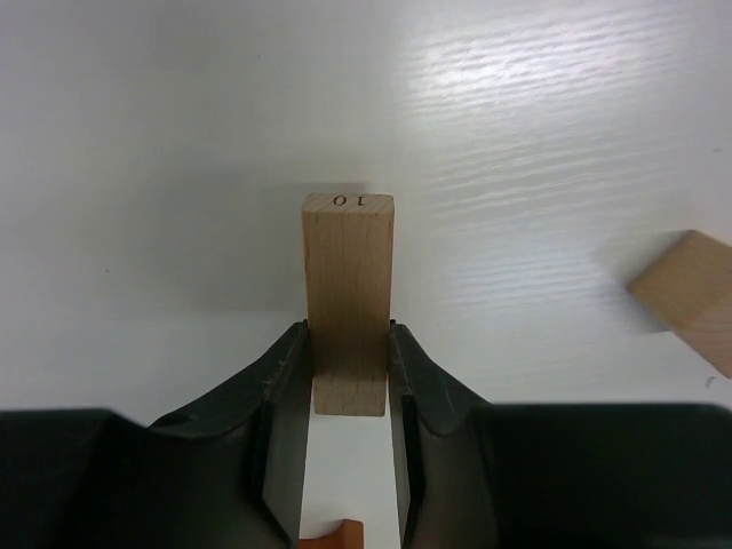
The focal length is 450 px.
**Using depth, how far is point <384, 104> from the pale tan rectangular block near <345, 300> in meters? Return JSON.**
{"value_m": 0.059}

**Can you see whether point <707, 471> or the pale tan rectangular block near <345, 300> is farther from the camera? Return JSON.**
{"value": "pale tan rectangular block near <345, 300>"}

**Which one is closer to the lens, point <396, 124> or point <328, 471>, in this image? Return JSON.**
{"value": "point <396, 124>"}

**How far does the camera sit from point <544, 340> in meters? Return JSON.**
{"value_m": 0.169}

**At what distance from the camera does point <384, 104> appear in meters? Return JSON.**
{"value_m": 0.133}

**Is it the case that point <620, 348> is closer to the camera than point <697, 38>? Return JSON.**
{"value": false}

